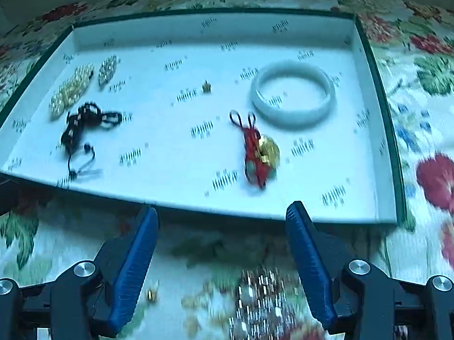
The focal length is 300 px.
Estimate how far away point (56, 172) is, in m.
0.219
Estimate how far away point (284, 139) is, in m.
0.213
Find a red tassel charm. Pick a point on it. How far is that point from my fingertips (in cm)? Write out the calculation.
Where the fingertips would meet: at (224, 219), depth ≈ 12.9 cm
Red tassel charm: at (262, 155), depth ≈ 19.6 cm
Ahead = object depth - fingertip depth = 19.6 - 12.9 = 6.7 cm
Right of the fingertips ≈ 2.6 cm
Down from the fingertips ≈ -2.5 cm
Distance = sqrt(ahead^2 + right^2 + down^2) = sqrt(6.7^2 + 2.6^2 + (-2.5)^2) = 7.6 cm
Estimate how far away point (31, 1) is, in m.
0.544
